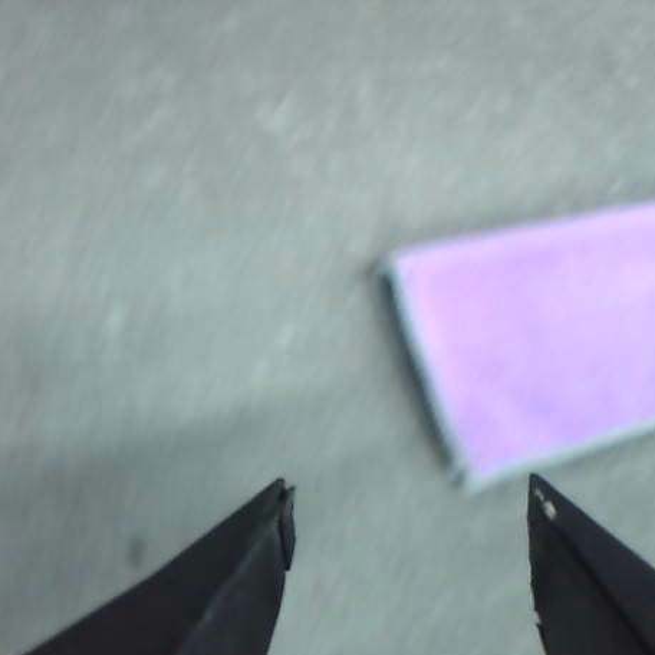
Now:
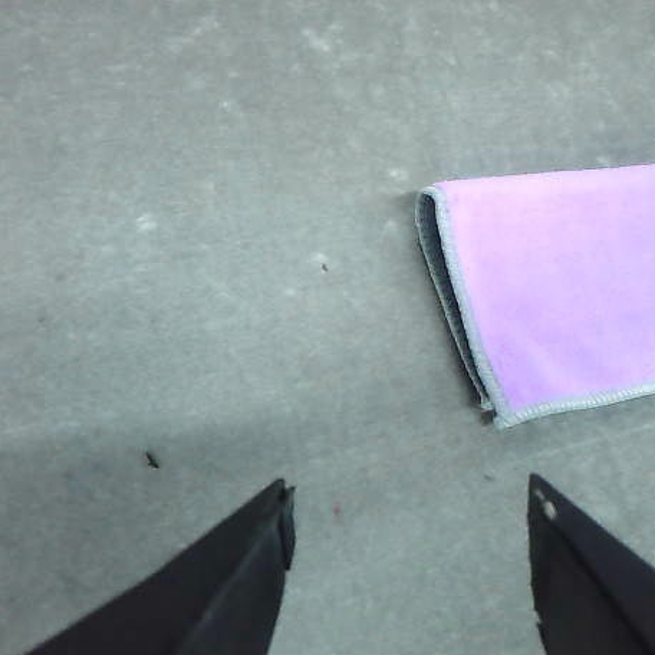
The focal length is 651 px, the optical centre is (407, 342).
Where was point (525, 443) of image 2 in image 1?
[496, 499]
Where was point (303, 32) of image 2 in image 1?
[256, 114]
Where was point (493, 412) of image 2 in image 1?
[463, 477]
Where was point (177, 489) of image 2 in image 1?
hidden
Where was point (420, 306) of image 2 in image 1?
[386, 375]
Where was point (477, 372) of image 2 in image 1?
[445, 439]
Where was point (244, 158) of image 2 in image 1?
[208, 246]
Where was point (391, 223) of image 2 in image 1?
[354, 294]
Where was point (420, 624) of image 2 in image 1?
out of view
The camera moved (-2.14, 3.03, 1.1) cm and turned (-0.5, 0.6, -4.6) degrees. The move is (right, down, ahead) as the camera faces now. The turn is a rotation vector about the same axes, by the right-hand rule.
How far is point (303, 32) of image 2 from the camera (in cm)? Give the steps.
Same point in image 1: (256, 114)
Lens distortion: small
Without the rotation = (256, 114) rotated by (0.5, -0.6, 4.6) degrees = (267, 95)
Parallax in y = 95 - 32 = 63 px
Pixels from centre = 95 - 342 = -247 px
Depth = (focal length × move down - pixels from centre × move ahead) / parallax = (651 × 3.03 - (-247) × 1.1) / 63 = (1972.53 - (-271.7)) / 63 = 2244.23 / 63 = 35.6 cm
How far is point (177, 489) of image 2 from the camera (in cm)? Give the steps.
Same point in image 1: hidden, so can't triangulate
Estimated depth ≈ 25.5 cm
